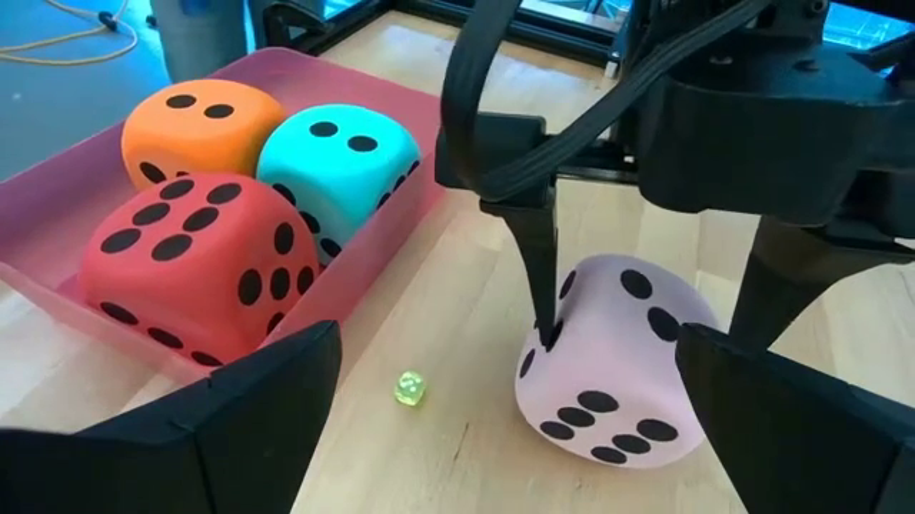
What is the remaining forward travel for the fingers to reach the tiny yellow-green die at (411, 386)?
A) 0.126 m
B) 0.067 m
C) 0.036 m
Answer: A
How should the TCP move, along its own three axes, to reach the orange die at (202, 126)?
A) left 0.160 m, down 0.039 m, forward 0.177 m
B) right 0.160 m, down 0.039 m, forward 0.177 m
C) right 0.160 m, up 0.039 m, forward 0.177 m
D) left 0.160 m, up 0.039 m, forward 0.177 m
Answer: D
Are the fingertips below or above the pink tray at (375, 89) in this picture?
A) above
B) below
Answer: B
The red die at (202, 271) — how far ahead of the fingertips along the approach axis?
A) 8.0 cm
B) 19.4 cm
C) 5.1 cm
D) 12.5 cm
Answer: A
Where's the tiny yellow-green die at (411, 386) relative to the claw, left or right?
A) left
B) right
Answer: A
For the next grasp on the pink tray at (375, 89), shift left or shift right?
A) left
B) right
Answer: A
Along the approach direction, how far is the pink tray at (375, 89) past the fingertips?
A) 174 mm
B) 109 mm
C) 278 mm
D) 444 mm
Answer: C
